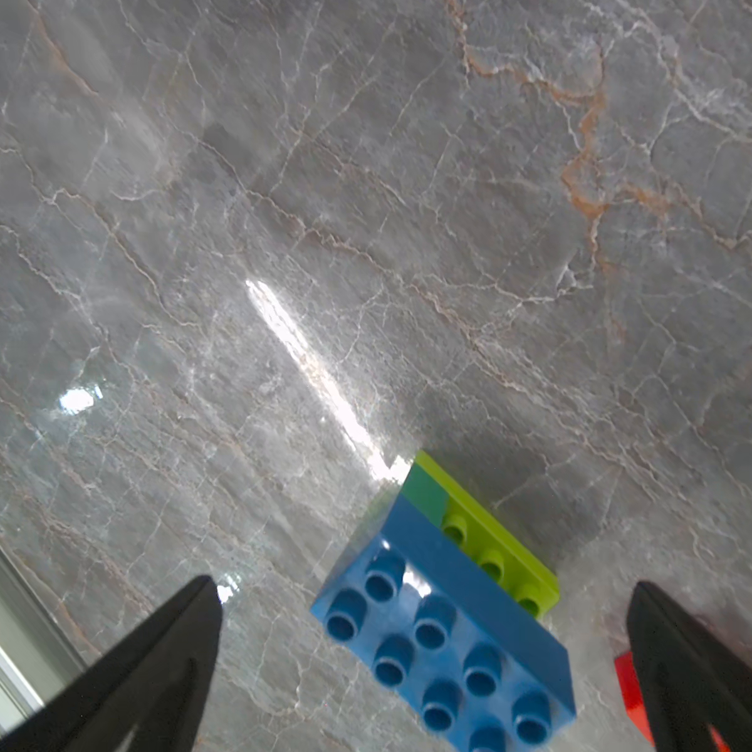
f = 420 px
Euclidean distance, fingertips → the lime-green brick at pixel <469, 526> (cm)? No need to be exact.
Approx. 5cm
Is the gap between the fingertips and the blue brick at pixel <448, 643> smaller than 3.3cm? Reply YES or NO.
YES
